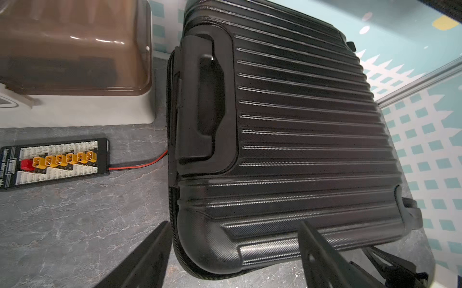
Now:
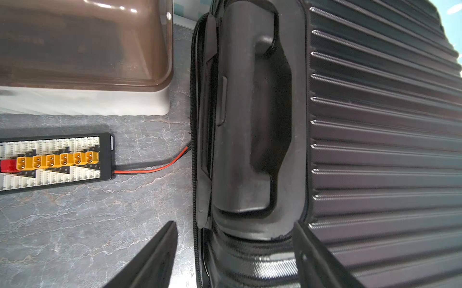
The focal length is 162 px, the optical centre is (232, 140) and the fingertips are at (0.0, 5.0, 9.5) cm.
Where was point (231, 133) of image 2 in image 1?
[185, 111]
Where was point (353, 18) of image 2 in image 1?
[267, 40]
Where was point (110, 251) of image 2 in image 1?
[103, 236]
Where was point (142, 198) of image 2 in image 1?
[131, 190]
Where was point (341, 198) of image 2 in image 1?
[265, 148]
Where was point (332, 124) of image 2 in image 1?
[254, 103]
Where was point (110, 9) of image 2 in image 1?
[108, 43]
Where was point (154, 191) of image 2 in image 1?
[142, 184]
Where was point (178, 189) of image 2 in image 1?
[162, 182]
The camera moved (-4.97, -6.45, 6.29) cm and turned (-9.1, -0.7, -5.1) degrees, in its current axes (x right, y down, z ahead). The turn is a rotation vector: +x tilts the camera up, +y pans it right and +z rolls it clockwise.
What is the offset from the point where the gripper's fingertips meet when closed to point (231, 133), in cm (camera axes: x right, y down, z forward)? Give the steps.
Match in image 1: (185, 111)
Lens distortion: small
Without the rotation = (185, 111) rotated by (9.1, 0.7, 5.1) degrees = (189, 79)
Disparity in y = 79 − 133 = -54 px
Pixels from centre = 79 − 140 = -61 px
Depth = (focal length × move down − pixels from centre × move ahead) ÷ disparity = (162 × (-6.45) − (-61) × 6.29) ÷ (-54) = (-1044.9 − (-383.69)) ÷ (-54) = -661.21 ÷ (-54) = 12.2 cm
Right of the camera = (x − centre x) × depth ÷ focal length = (231 − 232) × 12.2 ÷ 162 = -0.1 cm
Down from the camera = (y − centre y) × depth ÷ focal length = (133 − 140) × 12.2 ÷ 162 = -0.5 cm
From the fingertips = (right, down, depth) − fingertips = (-0.1, -0.5, 12.2) − (0.0, 5.0, 9.5) = (-0.1, -5.5, 2.7) cm
Between the fingers? no
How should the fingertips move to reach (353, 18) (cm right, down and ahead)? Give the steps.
Match in image 1: (267, 40)
Lens distortion: small
Without the rotation = (267, 40) rotated by (9.1, 0.7, 5.1) degrees = (285, 4)
Disparity in x = 285 − 353 = -68 px
Pixels from centre = 285 − 232 = 53 px
Depth = (focal length × move right − pixels from centre × move ahead) ÷ disparity = (162 × (-4.97) − 53 × 6.29) ÷ (-68) = (-805.14 − 333.37) ÷ (-68) = -1138.51 ÷ (-68) = 16.7 cm
Right of the camera ≈ 12.5 cm
Down from the camera ≈ -11.9 cm
From the fingertips = (right, down, depth) − fingertips = (12.5, -11.9, 16.7) − (0.0, 5.0, 9.5) = (12.5, -16.9, 7.2) cm
Between the fingers? no
